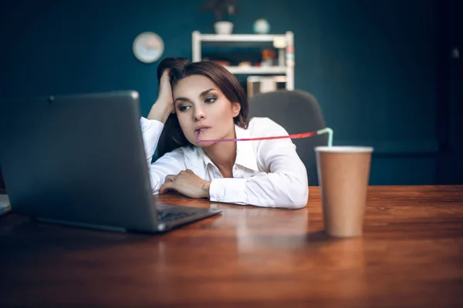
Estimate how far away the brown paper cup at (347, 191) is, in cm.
60.4
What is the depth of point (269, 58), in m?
3.641
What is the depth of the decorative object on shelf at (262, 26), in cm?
368.9
